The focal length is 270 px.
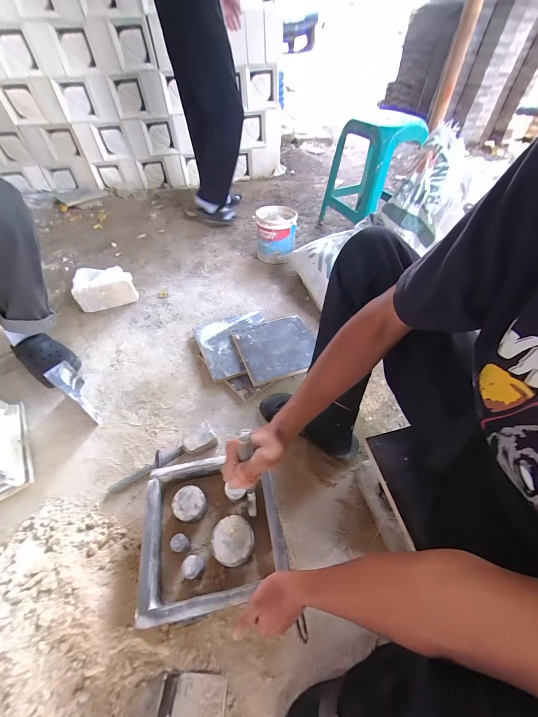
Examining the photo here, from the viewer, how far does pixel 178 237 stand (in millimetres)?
1360

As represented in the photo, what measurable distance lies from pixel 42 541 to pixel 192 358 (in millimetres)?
535

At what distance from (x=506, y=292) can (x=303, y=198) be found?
1.779 m

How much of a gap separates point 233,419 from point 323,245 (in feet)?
2.268

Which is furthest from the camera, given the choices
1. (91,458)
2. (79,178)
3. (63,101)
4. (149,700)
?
(79,178)

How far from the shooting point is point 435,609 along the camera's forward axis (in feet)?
0.773

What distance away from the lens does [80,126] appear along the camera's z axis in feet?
4.707

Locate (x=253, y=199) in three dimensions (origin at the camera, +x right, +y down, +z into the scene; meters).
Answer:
(-0.097, -0.967, 1.665)

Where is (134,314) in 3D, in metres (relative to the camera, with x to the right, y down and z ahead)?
(-0.496, -0.162, 1.005)

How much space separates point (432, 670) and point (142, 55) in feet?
6.341

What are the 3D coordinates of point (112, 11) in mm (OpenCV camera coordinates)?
(-629, -1396, 1101)

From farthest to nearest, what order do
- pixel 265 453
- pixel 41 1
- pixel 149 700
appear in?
1. pixel 41 1
2. pixel 149 700
3. pixel 265 453

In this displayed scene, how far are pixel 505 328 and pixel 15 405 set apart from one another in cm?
100.1

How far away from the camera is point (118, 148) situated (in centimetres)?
154.1

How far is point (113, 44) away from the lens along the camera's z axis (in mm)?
1181

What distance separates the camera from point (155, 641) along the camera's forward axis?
1.532 ft

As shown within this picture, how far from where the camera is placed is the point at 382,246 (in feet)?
1.533

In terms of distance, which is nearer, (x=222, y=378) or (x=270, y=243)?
(x=222, y=378)

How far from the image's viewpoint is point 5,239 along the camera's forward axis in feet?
1.881

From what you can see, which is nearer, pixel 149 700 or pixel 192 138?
pixel 149 700

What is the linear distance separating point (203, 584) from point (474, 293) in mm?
592

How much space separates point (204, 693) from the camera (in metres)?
0.440

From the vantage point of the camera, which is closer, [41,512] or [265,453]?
[265,453]
